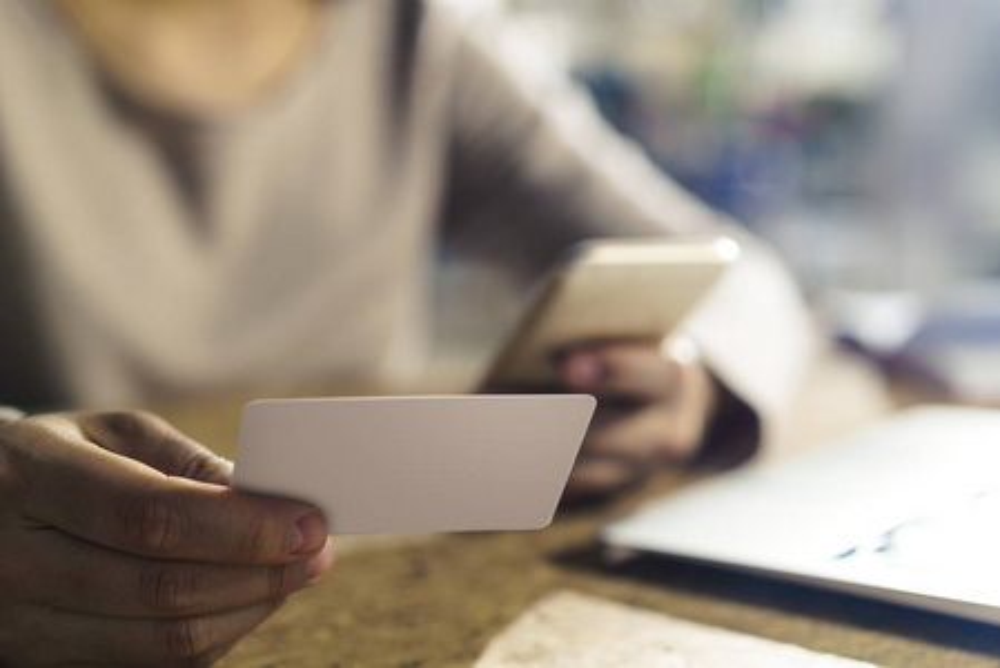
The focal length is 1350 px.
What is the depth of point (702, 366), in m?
0.594
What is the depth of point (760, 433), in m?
0.575
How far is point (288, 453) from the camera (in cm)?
35.0
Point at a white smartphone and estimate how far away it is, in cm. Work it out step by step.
Pixel: (606, 301)
Endpoints: (482, 386), (731, 239)
Size in the image = √((731 − 482)² + (386 − 239)²) = 289 px
Physical size ≈ 10.5 cm
Distance from the camera = focal length × physical size ÷ size in the image = 1350 × 10.5 ÷ 289 = 49.0 cm
